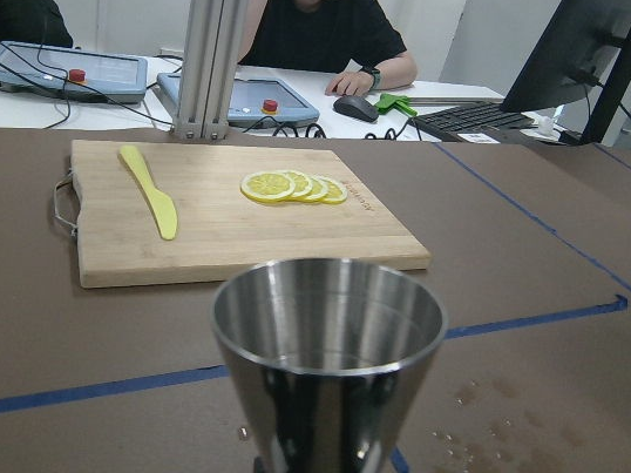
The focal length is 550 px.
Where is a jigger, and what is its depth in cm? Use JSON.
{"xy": [328, 340], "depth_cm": 14.6}
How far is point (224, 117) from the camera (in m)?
0.700
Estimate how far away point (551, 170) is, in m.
0.896
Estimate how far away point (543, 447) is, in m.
0.378
